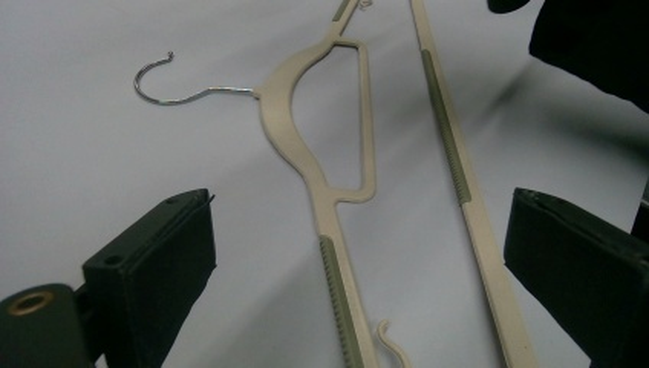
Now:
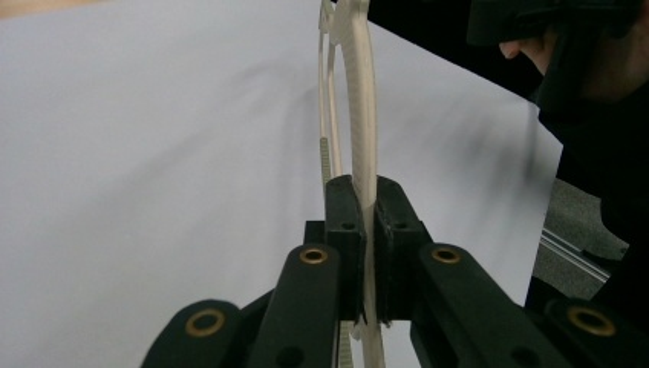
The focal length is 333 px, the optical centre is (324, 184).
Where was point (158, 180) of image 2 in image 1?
[253, 58]
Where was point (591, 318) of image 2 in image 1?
on the gripper
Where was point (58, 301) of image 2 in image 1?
[177, 138]
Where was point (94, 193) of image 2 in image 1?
[198, 65]
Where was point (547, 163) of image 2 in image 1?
out of view
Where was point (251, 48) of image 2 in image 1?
out of view
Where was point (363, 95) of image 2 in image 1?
moved
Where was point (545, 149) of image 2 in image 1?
out of view
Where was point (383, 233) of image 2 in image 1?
on the gripper
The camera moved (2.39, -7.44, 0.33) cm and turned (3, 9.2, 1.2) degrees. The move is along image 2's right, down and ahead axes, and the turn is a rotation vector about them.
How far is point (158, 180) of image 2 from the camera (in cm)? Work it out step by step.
In image 1: (253, 58)
Lens distortion: small
Without the rotation = (253, 58) rotated by (-3, -9.2, -1.2) degrees = (194, 74)
Parallax in y = 74 − 180 = -106 px
Pixels from centre = 74 − 184 = -110 px
Depth = (focal length × move down − pixels from centre × move ahead) / parallax = (333 × (-7.44) − (-110) × 0.33) / (-106) = (-2477.52 − (-36.3)) / (-106) = -2441.22 / (-106) = 23.0 cm
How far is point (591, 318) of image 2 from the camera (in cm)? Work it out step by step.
In image 1: it moves with the camera, so can't triangulate
Depth by eye ≈ 5.9 cm
